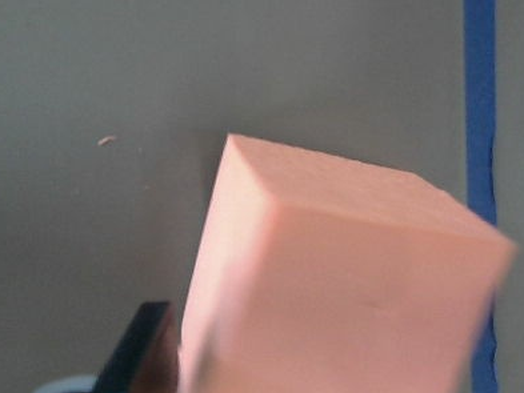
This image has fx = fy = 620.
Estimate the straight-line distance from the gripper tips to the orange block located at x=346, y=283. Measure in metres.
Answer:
approx. 0.035 m
